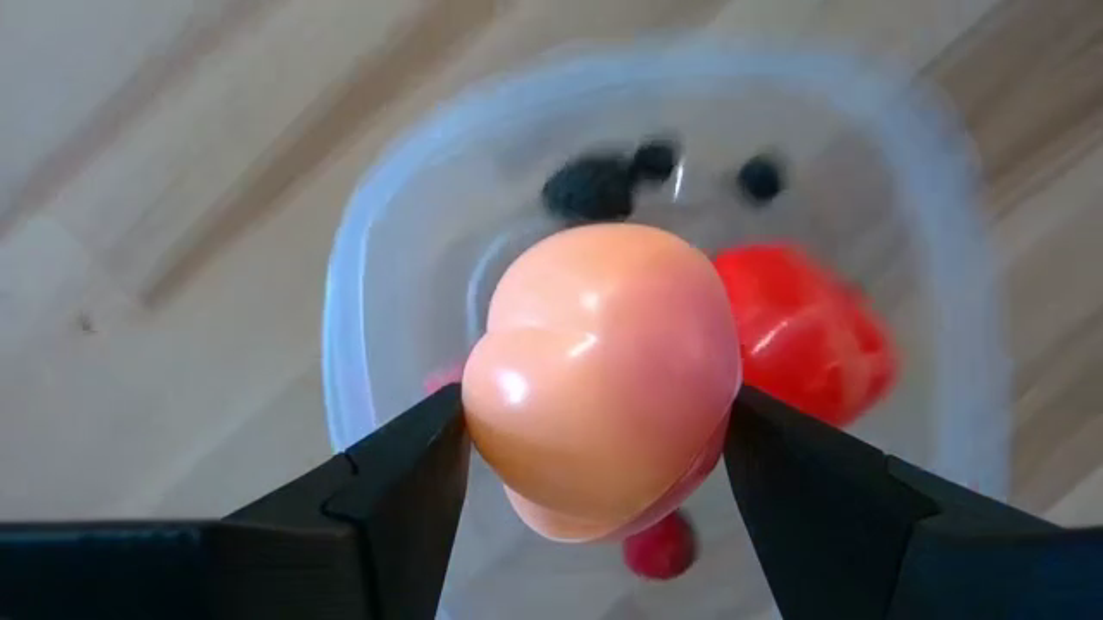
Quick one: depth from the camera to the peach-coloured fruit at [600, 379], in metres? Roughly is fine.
Close to 0.08 metres.
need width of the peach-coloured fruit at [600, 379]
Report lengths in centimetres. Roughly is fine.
Approximately 5 centimetres.
